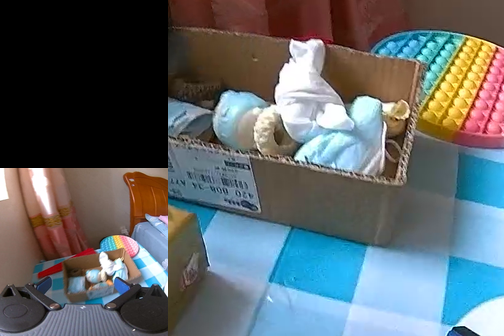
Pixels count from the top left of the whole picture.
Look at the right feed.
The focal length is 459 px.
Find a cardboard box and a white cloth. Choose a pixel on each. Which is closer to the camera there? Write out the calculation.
Cardboard box: pixel (315, 194), depth ≈ 27.7 cm
White cloth: pixel (305, 89), depth ≈ 30.7 cm
Depths: 27.7 < 30.7
Answer: cardboard box
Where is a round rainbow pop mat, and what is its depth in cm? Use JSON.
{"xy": [480, 89], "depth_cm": 40.9}
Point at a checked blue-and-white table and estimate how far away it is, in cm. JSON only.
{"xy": [315, 268], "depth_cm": 29.2}
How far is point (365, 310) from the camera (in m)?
0.271
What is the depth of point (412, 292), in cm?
27.8
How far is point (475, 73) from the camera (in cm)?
42.6
